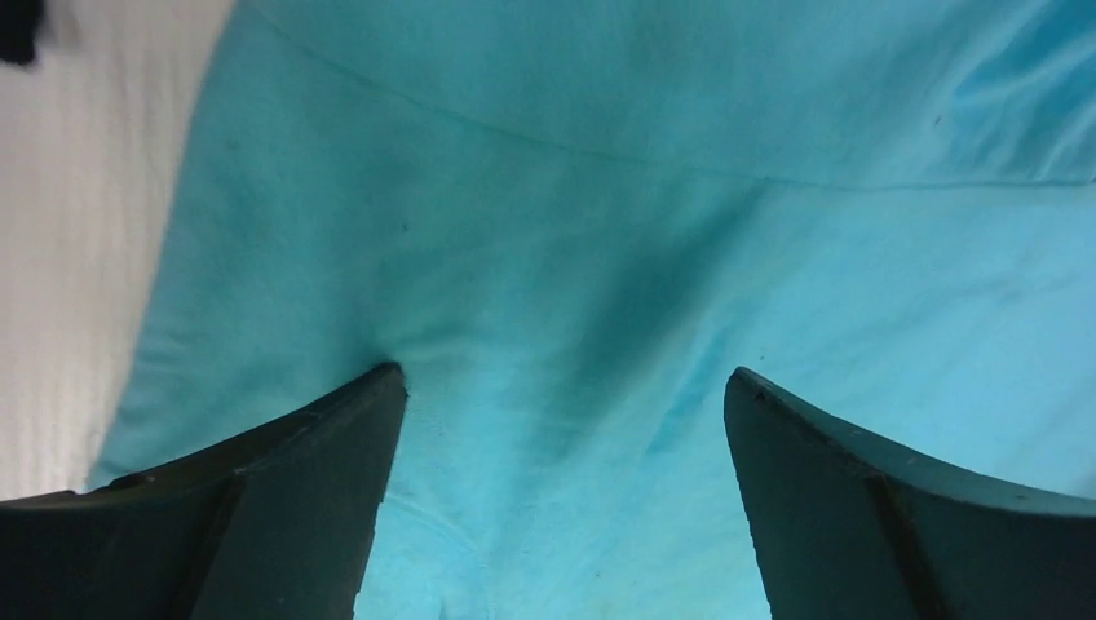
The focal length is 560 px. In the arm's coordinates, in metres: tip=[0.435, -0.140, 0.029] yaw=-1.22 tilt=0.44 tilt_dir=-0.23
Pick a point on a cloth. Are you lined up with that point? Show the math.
Cloth: pixel (569, 297)
Where the gripper would land: (547, 358)
Gap right in the image ≈ 0.006 m
Gap up in the image ≈ 0.019 m
Image right, in the arm's axes = (cos(yaw), sin(yaw)) = (cos(-1.22), sin(-1.22)) = (0.344, -0.939)
Image up, in the arm's axes = (-sin(yaw), cos(yaw)) = (0.939, 0.344)
Move = gap right × image right + gap up × image up = 0.006 × (0.344, -0.939) + 0.019 × (0.939, 0.344) = (0.020, 0.001) m
Target = tip + move = (0.435, -0.140) + (0.020, 0.001) = (0.455, -0.139) m
Length of the move = √(0.020² + 0.001²) = 0.02002 m
Lined up (within 0.02 m)? 0.02002 ≥ 0.02, so no
